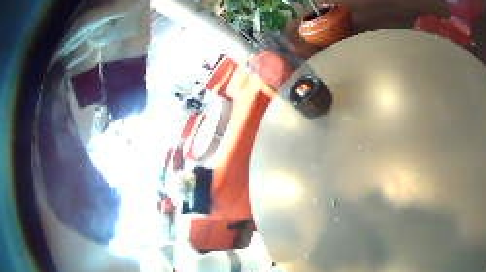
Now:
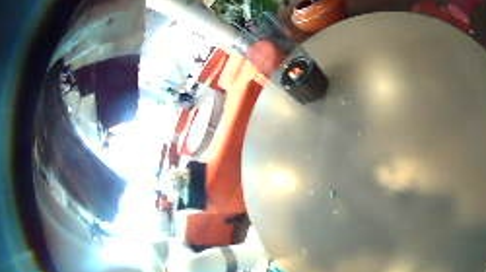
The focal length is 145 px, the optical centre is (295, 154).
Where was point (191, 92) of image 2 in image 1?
[198, 98]
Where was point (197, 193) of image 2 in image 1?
[202, 198]
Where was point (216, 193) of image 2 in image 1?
[222, 198]
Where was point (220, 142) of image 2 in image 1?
[227, 150]
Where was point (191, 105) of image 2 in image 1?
[198, 111]
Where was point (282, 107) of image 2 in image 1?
[289, 121]
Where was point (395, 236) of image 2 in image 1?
[393, 245]
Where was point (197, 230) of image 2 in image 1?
[201, 233]
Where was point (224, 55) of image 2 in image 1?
[232, 64]
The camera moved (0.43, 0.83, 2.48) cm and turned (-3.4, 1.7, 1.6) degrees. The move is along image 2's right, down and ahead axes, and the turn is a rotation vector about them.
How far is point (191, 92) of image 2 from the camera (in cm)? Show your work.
Match in image 1: (198, 98)
Lens distortion: too large to triangulate
Estimated depth: about 403.7 cm
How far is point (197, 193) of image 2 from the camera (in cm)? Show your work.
Match in image 1: (202, 198)
Lens distortion: too large to triangulate
Estimated depth: about 88.8 cm
